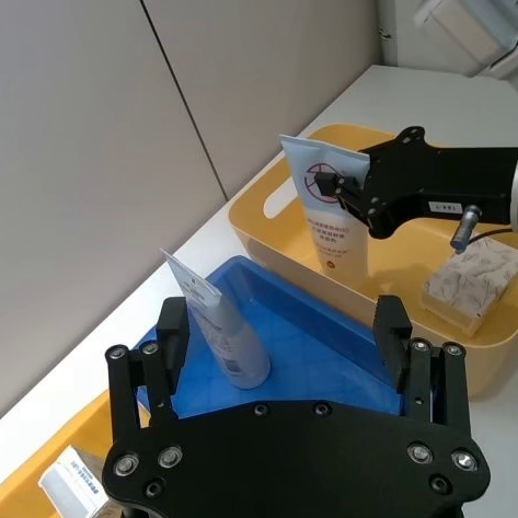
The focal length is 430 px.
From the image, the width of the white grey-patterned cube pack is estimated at 0.062m.
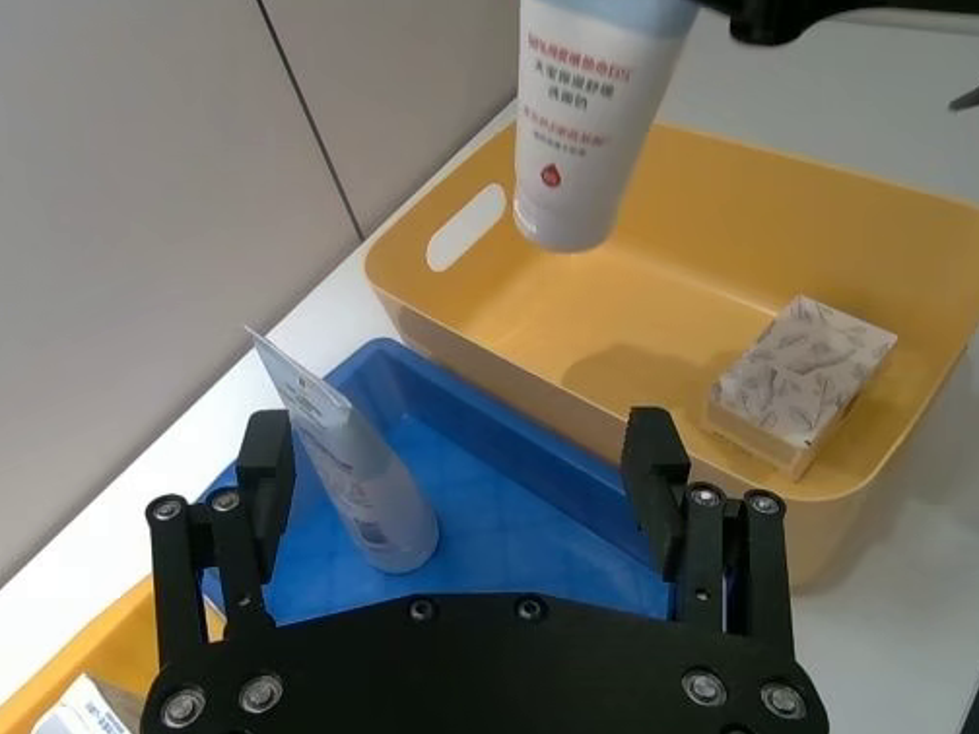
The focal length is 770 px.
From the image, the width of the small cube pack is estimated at 0.062m.
